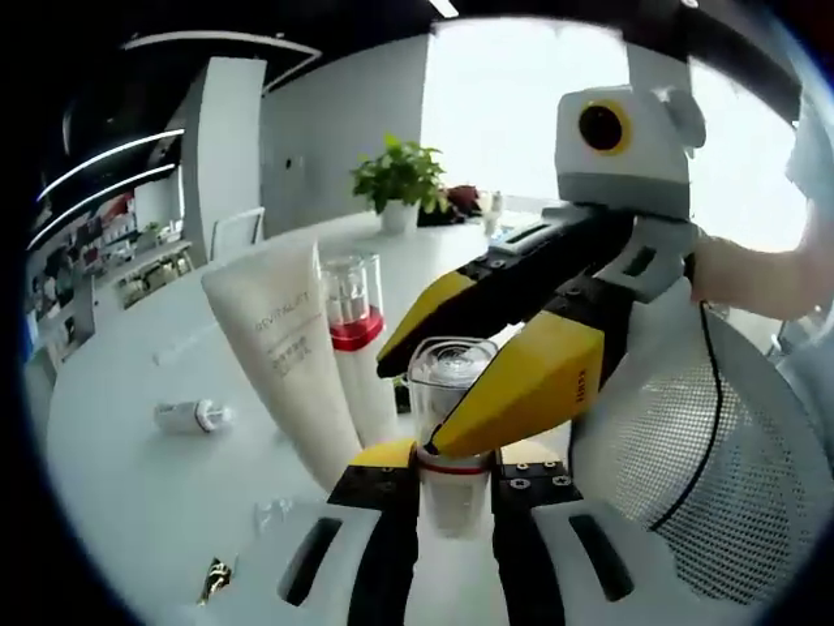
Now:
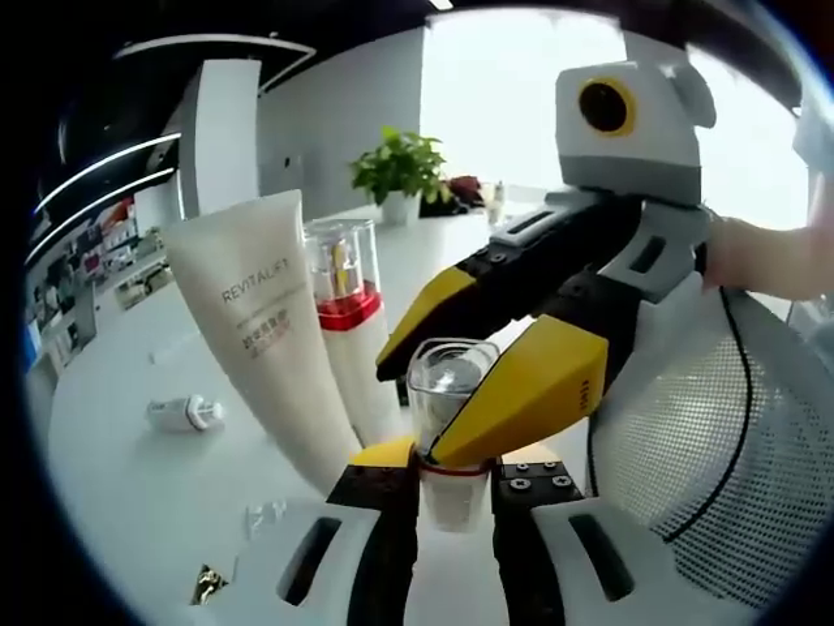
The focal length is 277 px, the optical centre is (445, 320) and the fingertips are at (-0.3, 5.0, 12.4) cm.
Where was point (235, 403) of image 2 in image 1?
[245, 407]
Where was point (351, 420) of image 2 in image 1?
[355, 426]
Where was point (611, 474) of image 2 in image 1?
[595, 481]
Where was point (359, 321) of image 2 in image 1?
[364, 343]
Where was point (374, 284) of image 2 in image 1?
[378, 309]
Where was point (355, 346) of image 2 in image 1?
[361, 364]
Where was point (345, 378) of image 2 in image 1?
[352, 392]
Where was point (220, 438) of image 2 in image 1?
[229, 440]
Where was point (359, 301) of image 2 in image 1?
[365, 326]
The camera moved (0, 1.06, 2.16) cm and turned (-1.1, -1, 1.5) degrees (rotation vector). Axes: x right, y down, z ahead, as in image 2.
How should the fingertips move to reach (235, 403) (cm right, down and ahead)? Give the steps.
Match in image 1: (245, 407)
Lens distortion: too large to triangulate
Estimated depth ~ 21.8 cm
Right of the camera ~ -22.0 cm
Down from the camera ~ 8.6 cm
From the fingertips = (right, down, depth) - fingertips = (-22.0, 8.6, 21.8) - (-0.3, 5.0, 12.4) = (-21.7, 3.6, 9.4) cm
Would the fingertips close on that exact spot? no
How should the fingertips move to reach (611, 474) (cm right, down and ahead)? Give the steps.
Match in image 1: (595, 481)
Lens distortion: too large to triangulate
Estimated depth ~ 16.1 cm
Right of the camera ~ 12.9 cm
Down from the camera ~ 11.8 cm
From the fingertips = (right, down, depth) - fingertips = (12.9, 11.8, 16.1) - (-0.3, 5.0, 12.4) = (13.2, 6.8, 3.7) cm
Would the fingertips close on that exact spot? no
